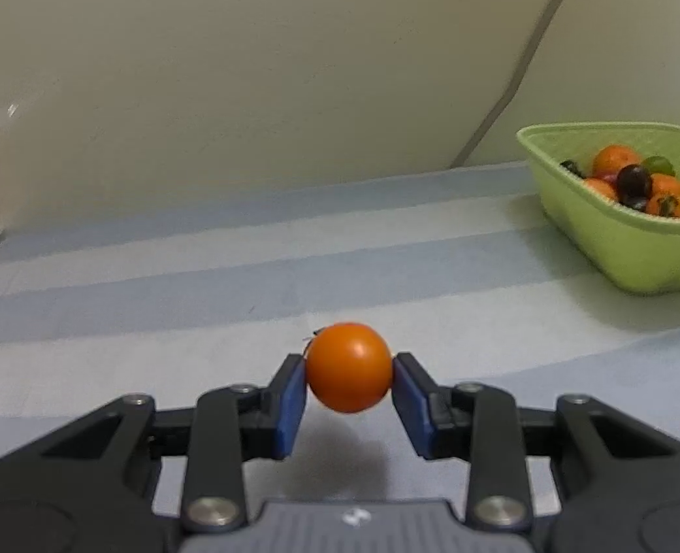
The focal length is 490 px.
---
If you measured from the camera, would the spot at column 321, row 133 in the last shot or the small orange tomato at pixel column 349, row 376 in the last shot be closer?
The small orange tomato at pixel column 349, row 376 in the last shot.

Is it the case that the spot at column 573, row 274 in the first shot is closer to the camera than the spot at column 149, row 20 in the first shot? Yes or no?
Yes.

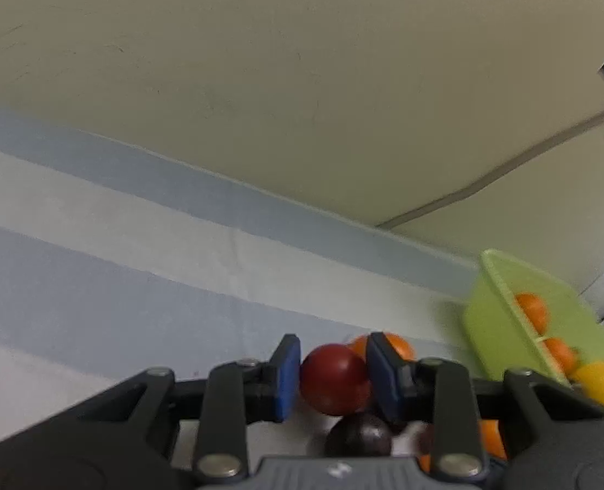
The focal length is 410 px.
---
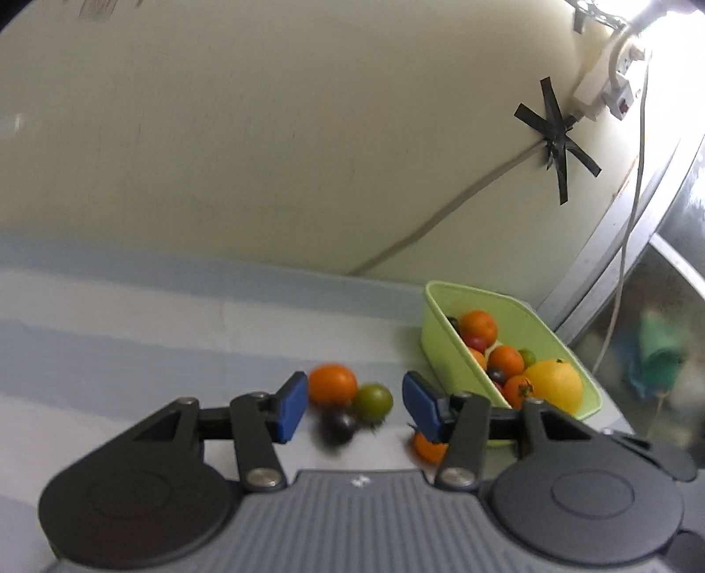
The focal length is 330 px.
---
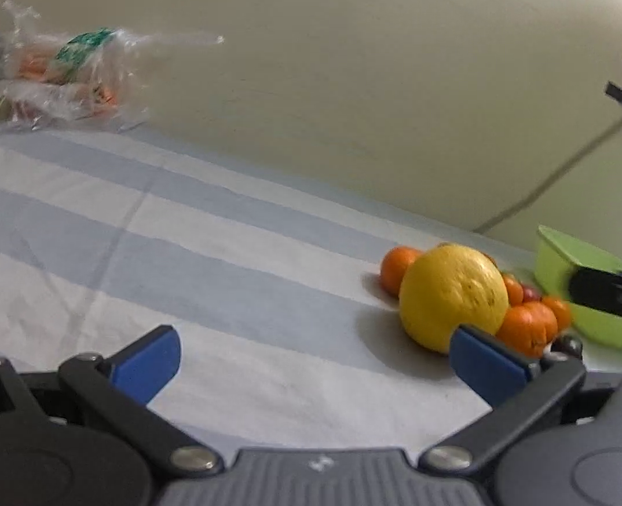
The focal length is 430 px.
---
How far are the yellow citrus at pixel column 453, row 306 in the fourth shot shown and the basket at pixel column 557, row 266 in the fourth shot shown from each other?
23.3 centimetres.

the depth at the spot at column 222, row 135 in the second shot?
28.4 centimetres.

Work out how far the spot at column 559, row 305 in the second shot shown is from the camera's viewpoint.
34.3 centimetres.

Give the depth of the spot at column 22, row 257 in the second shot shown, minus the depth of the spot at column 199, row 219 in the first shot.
-22.6 centimetres.

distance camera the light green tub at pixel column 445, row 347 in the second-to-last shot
26.0 centimetres.

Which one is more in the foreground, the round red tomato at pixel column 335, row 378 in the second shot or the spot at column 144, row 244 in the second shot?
The round red tomato at pixel column 335, row 378 in the second shot.

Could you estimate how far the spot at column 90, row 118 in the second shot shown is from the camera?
25.0 centimetres.

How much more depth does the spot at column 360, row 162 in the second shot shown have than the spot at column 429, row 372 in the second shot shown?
22.3 centimetres.

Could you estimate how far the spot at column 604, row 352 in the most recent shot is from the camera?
33.6 centimetres.

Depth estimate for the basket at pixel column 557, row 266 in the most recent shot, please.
39.4 centimetres.

